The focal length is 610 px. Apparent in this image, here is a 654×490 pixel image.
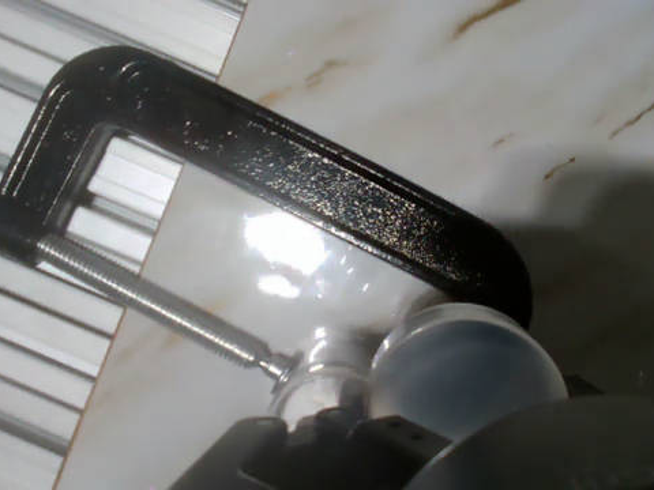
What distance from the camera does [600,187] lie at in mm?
347

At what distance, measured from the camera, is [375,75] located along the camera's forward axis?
0.35m

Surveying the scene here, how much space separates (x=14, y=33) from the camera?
0.37 metres

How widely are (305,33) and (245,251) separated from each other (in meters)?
0.13

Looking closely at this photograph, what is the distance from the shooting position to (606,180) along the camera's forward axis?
347 millimetres

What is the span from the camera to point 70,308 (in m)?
0.36

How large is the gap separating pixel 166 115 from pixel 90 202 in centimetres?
6.9

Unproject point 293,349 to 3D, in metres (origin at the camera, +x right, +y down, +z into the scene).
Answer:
(-0.019, 0.060, 0.354)

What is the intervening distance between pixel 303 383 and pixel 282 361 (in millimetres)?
59

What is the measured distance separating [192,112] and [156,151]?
0.117 feet

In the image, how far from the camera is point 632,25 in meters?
0.35

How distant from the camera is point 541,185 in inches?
13.74

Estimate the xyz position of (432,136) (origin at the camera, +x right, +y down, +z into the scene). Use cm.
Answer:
(6.1, -6.2, 35.1)

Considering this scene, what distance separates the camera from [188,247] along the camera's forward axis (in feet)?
1.17

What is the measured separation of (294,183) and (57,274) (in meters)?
0.15

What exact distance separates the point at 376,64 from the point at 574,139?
4.77 inches

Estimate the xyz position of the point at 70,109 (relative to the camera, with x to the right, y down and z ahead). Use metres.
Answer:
(-0.142, -0.075, 0.351)

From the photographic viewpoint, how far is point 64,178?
13.84 inches
